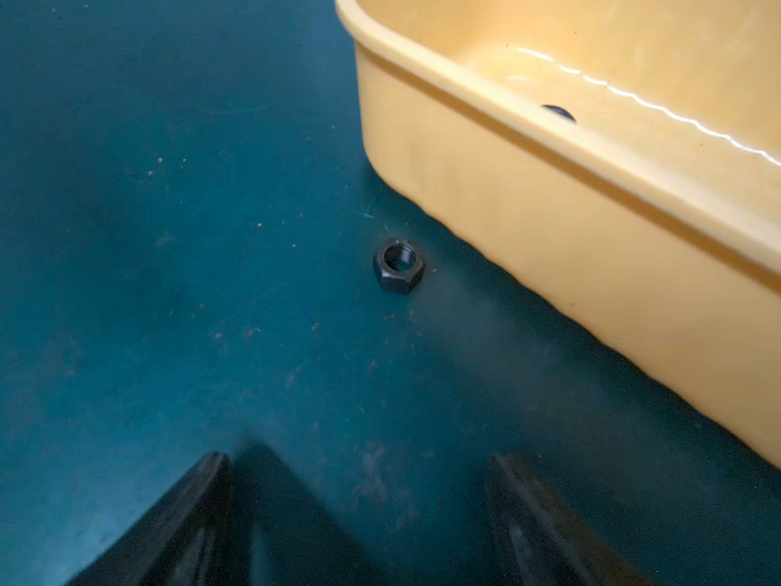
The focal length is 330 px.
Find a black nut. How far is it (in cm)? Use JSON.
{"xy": [399, 259], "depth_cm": 14.0}
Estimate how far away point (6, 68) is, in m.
0.208
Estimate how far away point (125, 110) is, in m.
0.191
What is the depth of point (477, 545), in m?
0.093
